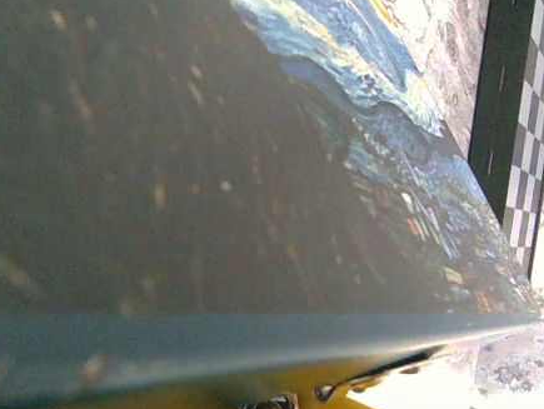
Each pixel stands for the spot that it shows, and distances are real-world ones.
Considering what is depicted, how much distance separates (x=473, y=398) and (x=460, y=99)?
0.43 meters

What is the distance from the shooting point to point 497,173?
1.514 ft

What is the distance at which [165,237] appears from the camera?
0.158 ft

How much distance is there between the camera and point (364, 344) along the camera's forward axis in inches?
2.53

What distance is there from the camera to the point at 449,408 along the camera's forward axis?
0.56 m

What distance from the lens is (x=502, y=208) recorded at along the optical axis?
0.46 metres

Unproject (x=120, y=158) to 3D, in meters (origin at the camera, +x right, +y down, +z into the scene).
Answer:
(-0.015, -0.005, 0.048)

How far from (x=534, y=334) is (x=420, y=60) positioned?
1.427 ft

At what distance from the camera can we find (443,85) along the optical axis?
16.54 inches

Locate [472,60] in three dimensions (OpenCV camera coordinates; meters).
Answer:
(0.183, -0.131, 0.467)

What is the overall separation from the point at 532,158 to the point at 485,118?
10.1cm

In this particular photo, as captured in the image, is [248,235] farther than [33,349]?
Yes

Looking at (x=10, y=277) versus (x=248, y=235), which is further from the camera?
(x=248, y=235)

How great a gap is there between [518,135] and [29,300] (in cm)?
50.2

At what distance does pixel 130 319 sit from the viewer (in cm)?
4.2

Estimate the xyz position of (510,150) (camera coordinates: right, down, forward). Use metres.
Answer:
(0.218, -0.048, 0.461)

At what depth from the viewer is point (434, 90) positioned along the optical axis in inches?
16.02

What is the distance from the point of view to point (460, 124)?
460 millimetres

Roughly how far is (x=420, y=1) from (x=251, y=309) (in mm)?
367

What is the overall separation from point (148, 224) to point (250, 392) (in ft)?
0.08
